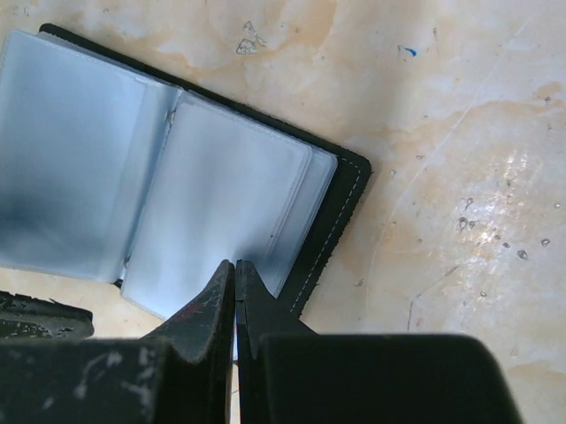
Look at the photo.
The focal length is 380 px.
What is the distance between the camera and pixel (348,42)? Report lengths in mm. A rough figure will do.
136 millimetres
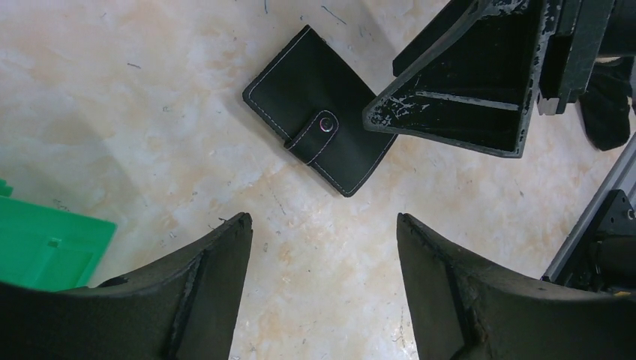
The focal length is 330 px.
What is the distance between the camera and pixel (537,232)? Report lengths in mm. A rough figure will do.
345 millimetres
